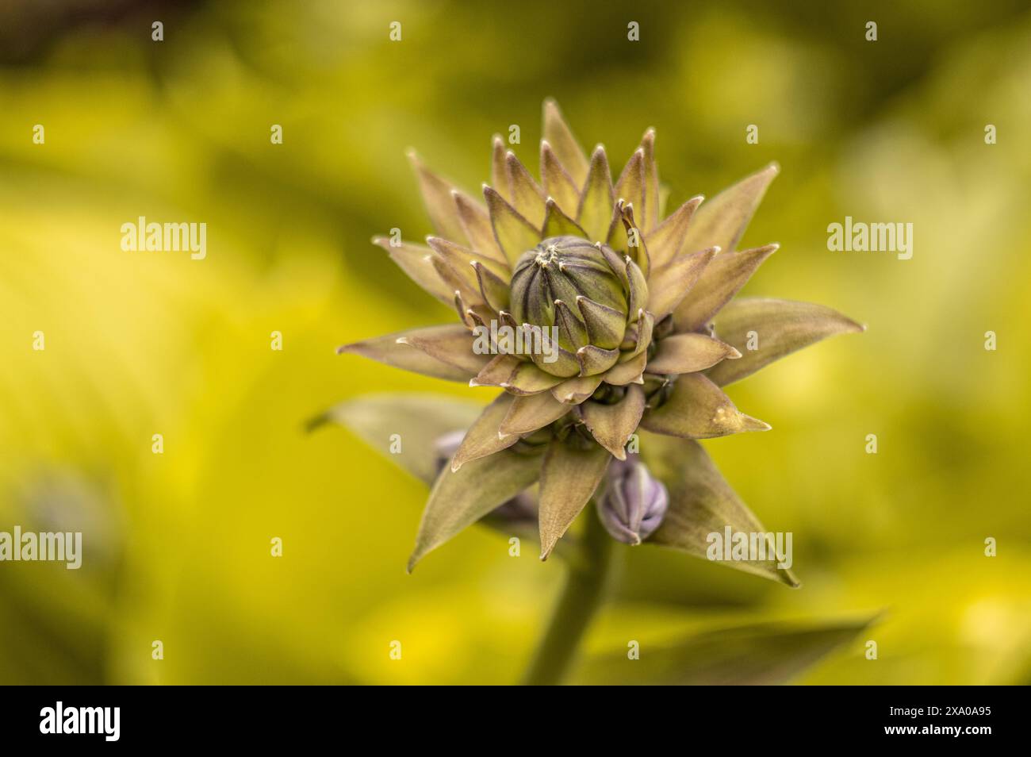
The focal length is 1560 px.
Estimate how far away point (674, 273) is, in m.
0.21
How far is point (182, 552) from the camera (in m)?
0.33
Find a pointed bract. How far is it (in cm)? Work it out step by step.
Pixel: (772, 332)
Edges: (708, 374), (863, 326)
Span in the image = √((863 - 708)² + (374 - 326)²) = 162 px
Physical span ≈ 2.2 cm
Depth = focal length · physical span / span in the image = 1560 · 2.2 / 162 = 21.2 cm
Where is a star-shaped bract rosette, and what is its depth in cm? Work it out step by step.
Pixel: (591, 340)
Edges: (413, 154), (789, 582)
Span in the image = √((789 - 413)² + (582 - 154)²) = 570 px
Physical span ≈ 7.8 cm
Depth = focal length · physical span / span in the image = 1560 · 7.8 / 570 = 21.3 cm
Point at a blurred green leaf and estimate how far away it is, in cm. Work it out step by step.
Pixel: (726, 656)
Edges: (576, 677), (868, 623)
Span in the image = √((868 - 576)² + (677 - 623)²) = 297 px
Physical span ≈ 4.9 cm
Depth = focal length · physical span / span in the image = 1560 · 4.9 / 297 = 25.7 cm
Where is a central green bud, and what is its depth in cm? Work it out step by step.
Pixel: (578, 302)
Edges: (542, 240), (614, 364)
Span in the image = √((614 - 542)² + (364 - 240)²) = 143 px
Physical span ≈ 1.9 cm
Depth = focal length · physical span / span in the image = 1560 · 1.9 / 143 = 20.7 cm
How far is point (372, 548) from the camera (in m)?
0.35
